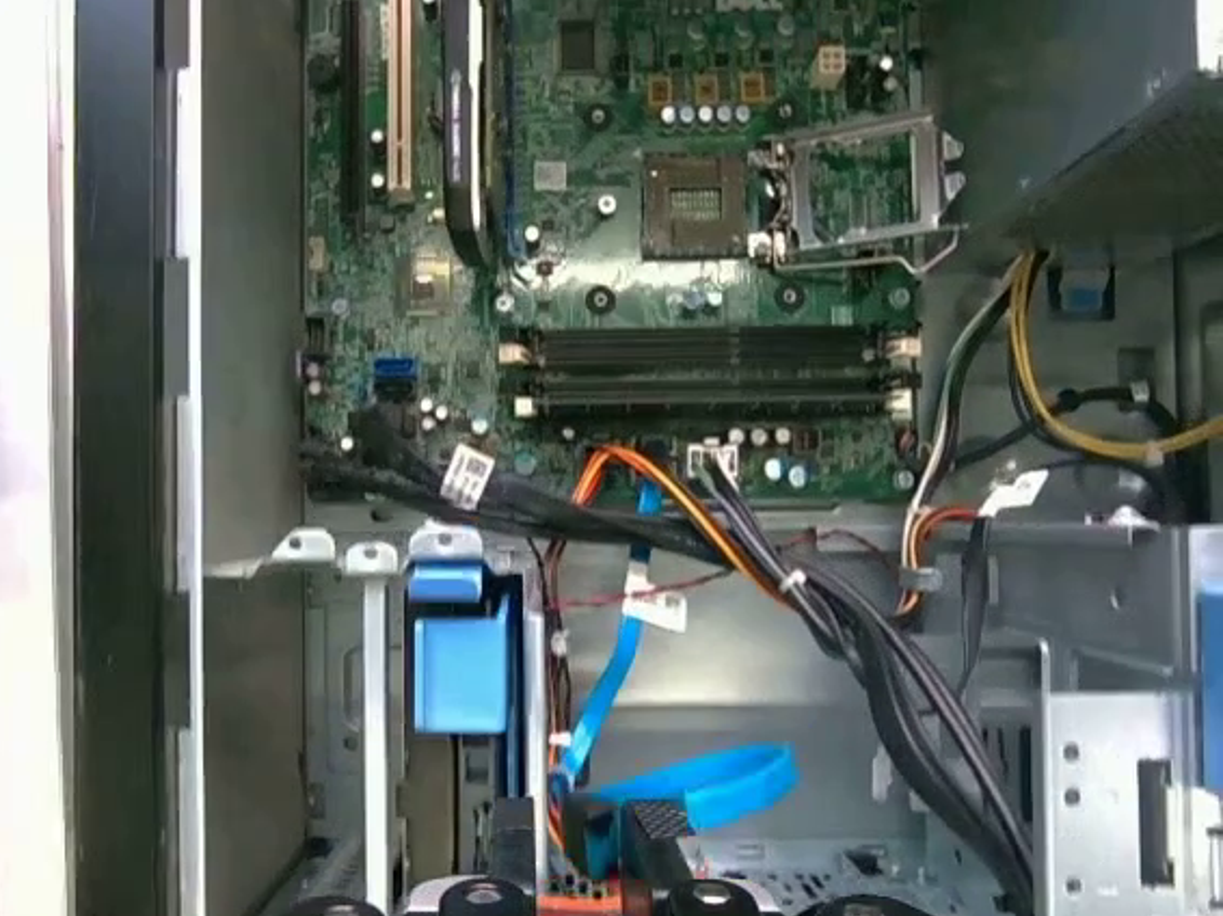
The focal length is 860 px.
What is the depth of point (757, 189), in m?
0.340
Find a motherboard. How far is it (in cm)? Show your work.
Pixel: (562, 234)
Endpoints: (307, 243), (882, 243)
Apparent size = 882 − 307 = 575 px
Real size ≈ 22.4 cm
Depth = focal length × real size / apparent size = 860 × 22.4 / 575 = 33.5 cm
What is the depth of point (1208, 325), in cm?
32.7
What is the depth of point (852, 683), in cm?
35.3
